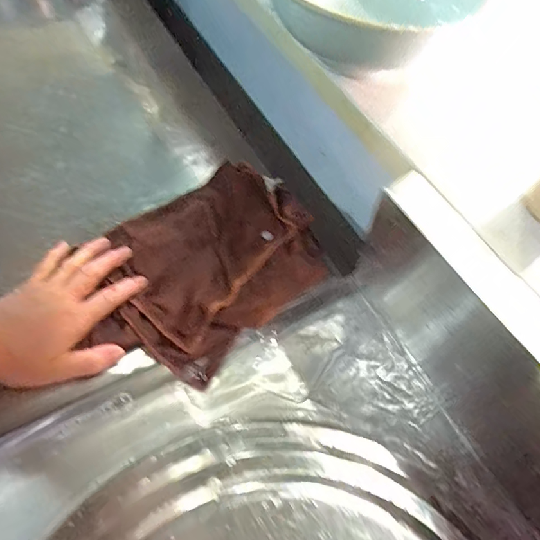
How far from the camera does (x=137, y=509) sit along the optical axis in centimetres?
31.8

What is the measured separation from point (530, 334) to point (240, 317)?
0.247 meters

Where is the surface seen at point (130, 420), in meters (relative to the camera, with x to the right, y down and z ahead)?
(-0.127, 0.137, 0.399)

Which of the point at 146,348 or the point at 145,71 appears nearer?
the point at 146,348

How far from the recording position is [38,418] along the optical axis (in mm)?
377

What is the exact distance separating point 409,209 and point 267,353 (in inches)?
7.71

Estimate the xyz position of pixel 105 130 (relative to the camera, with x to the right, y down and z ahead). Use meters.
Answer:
(-0.470, -0.400, 1.251)

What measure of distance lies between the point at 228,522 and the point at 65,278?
26.2 cm

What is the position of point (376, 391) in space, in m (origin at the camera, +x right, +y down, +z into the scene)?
(0.106, 0.121, 0.435)

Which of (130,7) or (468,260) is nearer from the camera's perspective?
(468,260)

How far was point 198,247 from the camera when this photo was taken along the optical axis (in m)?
0.461

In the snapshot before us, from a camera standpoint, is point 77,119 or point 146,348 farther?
point 77,119

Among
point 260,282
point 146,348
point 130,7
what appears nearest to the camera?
point 146,348

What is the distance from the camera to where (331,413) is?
1.373ft

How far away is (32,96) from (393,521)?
3.607 ft

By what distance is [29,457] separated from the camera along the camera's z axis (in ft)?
1.210

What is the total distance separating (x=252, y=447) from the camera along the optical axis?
1.155 ft

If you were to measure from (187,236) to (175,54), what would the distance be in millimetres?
858

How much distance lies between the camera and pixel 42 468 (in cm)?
37.0

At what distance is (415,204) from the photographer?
1.113ft

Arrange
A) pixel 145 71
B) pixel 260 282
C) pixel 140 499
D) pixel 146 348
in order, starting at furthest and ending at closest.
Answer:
pixel 145 71, pixel 260 282, pixel 146 348, pixel 140 499

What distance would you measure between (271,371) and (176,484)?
0.140 metres

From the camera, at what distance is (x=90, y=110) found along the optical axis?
116.5 cm
